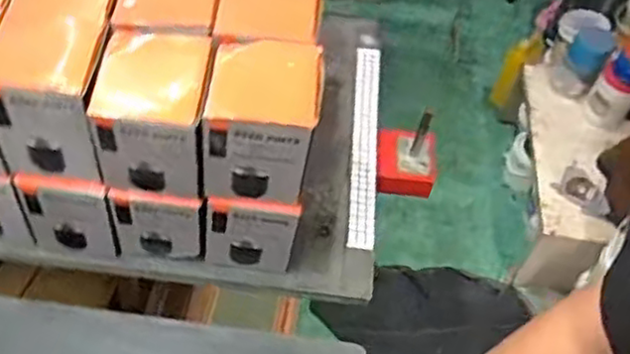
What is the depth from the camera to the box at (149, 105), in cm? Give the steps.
Edge pixels: (149, 33), (149, 192)
Actual size across the line of sight ≈ 14.2 cm
Size in pixels = 192 - 33 = 159 px
Focal length ≈ 690 px
Depth = focal length × actual size / size in pixels = 690 × 14.2 / 159 = 61.6 cm
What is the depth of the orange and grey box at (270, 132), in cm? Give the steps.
Edge pixels: (263, 39), (263, 200)
Actual size across the line of sight ≈ 14.3 cm
Size in pixels = 200 - 39 = 161 px
Depth = focal length × actual size / size in pixels = 690 × 14.3 / 161 = 61.3 cm
